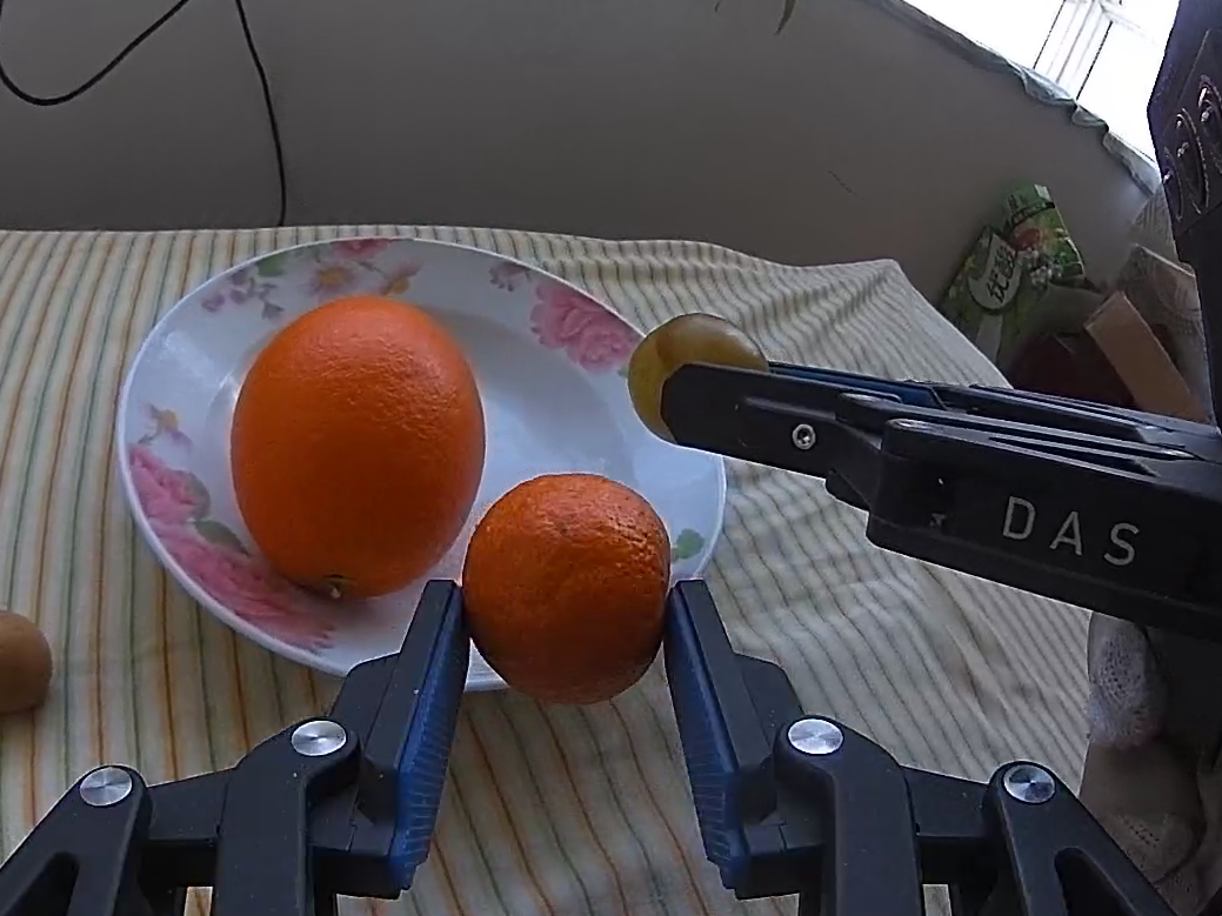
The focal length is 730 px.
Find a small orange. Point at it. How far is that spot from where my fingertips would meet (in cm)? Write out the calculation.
Where the fingertips would meet: pixel (566, 604), depth ≈ 13.1 cm
Small orange: pixel (567, 604), depth ≈ 10.6 cm
Ahead = object depth - fingertip depth = 10.6 - 13.1 = -2.5 cm
Right of the fingertips ≈ 0.0 cm
Down from the fingertips ≈ -0.6 cm
Distance = √(ahead² + right² + down²) = √((-2.5)² + 0.0² + (-0.6)²) = 2.6 cm
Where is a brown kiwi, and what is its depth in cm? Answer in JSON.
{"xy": [2, 660], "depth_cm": 12.1}
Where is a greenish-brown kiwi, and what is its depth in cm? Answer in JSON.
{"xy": [685, 352], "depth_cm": 16.3}
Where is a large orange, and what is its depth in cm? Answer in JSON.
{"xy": [355, 446], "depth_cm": 14.9}
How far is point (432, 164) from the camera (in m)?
0.51
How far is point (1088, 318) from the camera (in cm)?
71.5
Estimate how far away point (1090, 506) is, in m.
0.07
